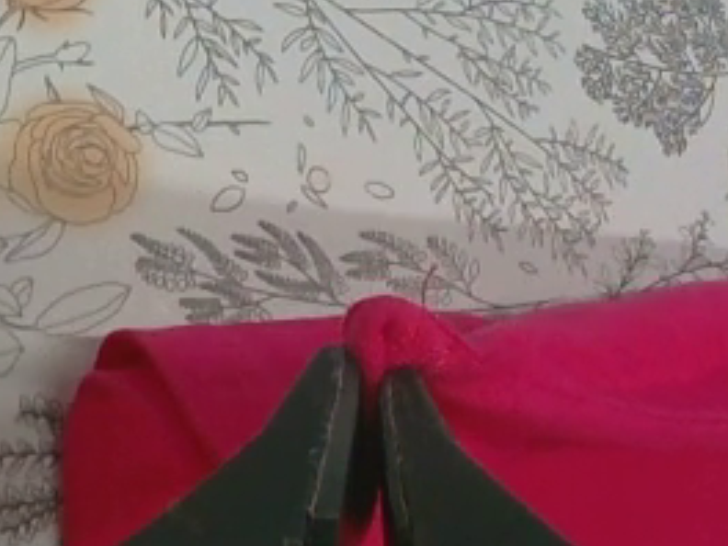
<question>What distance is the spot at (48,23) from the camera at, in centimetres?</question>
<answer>It's roughly 22.3 centimetres from the lens.</answer>
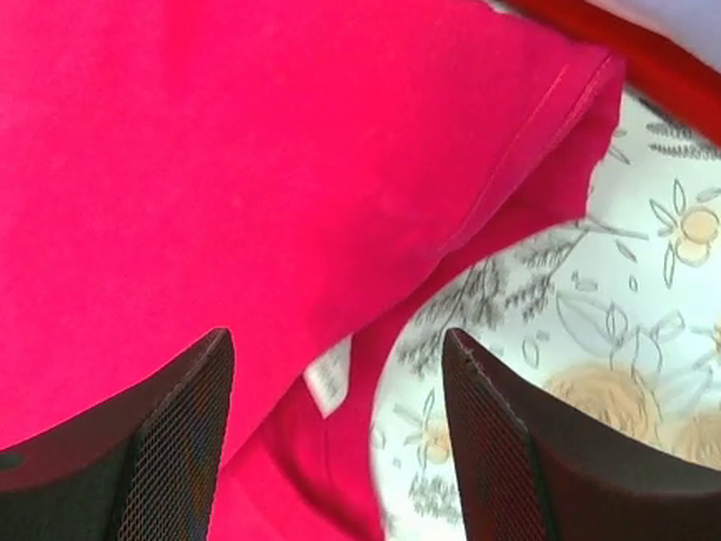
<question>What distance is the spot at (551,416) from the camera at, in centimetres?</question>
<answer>It's roughly 9.5 centimetres from the lens.</answer>
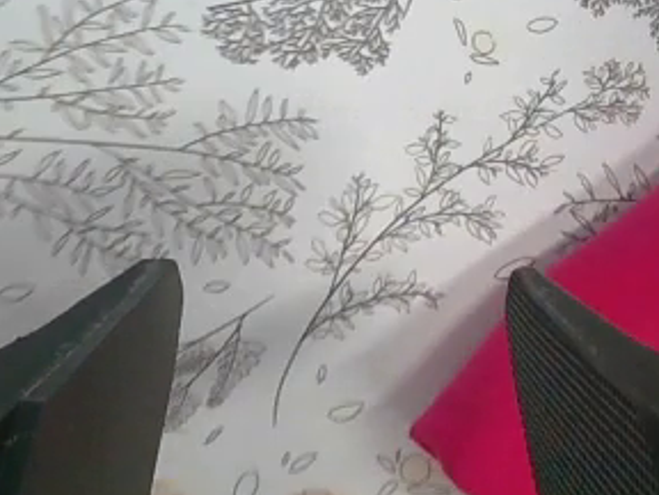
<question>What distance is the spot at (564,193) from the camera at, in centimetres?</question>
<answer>It's roughly 23.1 centimetres from the lens.</answer>
